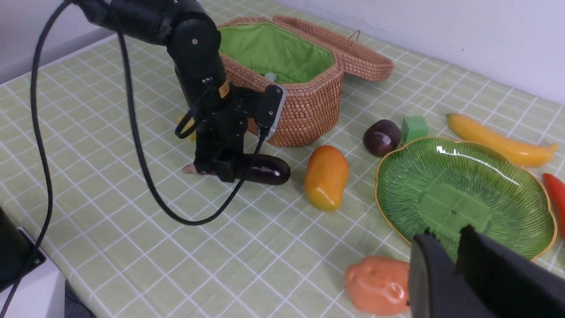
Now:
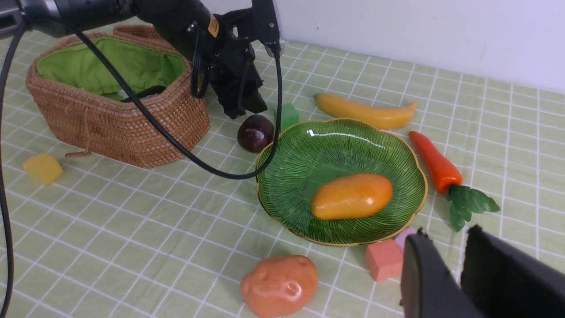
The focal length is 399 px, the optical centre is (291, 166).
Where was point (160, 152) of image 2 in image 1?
[291, 134]
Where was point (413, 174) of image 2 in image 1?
[541, 217]
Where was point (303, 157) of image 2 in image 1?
[425, 171]
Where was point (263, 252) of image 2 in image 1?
[368, 250]
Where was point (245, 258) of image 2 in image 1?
[349, 250]
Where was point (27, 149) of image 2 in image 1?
[180, 107]
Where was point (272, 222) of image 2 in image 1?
[382, 225]
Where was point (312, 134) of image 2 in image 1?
[439, 151]
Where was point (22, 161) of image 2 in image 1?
[176, 116]
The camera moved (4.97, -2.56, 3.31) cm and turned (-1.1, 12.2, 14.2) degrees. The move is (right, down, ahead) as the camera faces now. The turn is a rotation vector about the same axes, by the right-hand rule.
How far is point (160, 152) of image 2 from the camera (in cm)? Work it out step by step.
Match in image 1: (291, 134)
Lens distortion: small
Without the rotation = (291, 134) rotated by (1.1, -12.2, -14.2) degrees = (196, 137)
Disparity in x = 196 - 160 = 36 px
Pixels from centre = 196 - 291 = -95 px
Depth = (focal length · move right - pixels from centre · move ahead) / disparity = (399 · 4.97 - (-95) · 3.31) / 36 = (1983.03 - (-314.45)) / 36 = 2297.48 / 36 = 63.8 cm
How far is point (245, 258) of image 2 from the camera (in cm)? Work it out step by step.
Match in image 1: (349, 250)
Lens distortion: small
Without the rotation = (349, 250) rotated by (1.1, -12.2, -14.2) degrees = (282, 235)
Disparity in x = 282 - 245 = 37 px
Pixels from centre = 282 - 291 = -9 px
Depth = (focal length · move right - pixels from centre · move ahead) / disparity = (399 · 4.97 - (-9) · 3.31) / 37 = (1983.03 - (-29.79)) / 37 = 2012.82 / 37 = 54.4 cm
